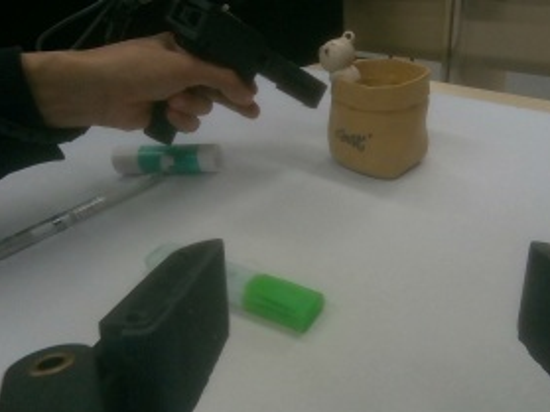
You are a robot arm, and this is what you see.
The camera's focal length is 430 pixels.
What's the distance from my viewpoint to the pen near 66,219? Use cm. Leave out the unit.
32.7
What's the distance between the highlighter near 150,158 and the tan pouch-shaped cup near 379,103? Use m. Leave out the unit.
0.206
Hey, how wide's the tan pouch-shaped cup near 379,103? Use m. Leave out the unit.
0.076
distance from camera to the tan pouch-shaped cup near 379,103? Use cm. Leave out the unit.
31.4
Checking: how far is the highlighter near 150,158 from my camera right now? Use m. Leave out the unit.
0.375
